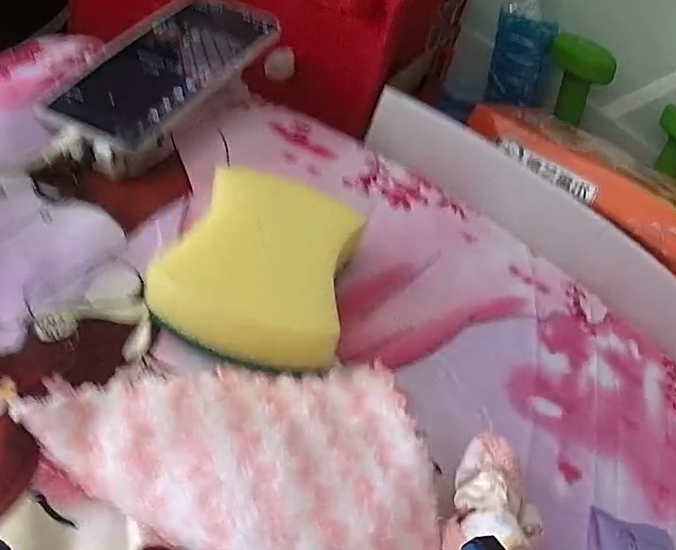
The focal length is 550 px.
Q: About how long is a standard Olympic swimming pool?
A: It is 50 metres long.
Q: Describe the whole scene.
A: A cluttered surface with a pink and purple floral covering holds a yellow sponge, a fuzzy pink and white cloth and a device with a dark screen. Behind them are a red object, a white panel, an orange box and some green knob-shaped items. The picture is somewhat blurry.
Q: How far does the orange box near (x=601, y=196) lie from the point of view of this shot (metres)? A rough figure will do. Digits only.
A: 0.39
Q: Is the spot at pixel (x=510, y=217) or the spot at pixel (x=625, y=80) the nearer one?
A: spot at pixel (x=510, y=217)
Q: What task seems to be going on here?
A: Possibly picking up or sorting household items
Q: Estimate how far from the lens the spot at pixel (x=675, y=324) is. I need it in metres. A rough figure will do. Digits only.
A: 0.36
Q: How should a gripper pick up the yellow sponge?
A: Squeeze it gently across its narrow middle, since it is soft and will compress.
